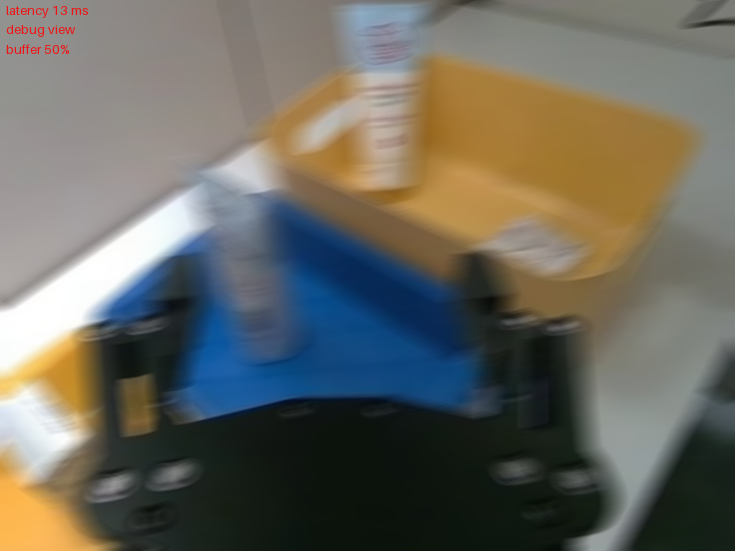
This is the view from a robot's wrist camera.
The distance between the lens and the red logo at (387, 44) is 500mm.
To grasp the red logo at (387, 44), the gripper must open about 32mm.
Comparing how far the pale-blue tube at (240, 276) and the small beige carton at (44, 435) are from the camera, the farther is the pale-blue tube.
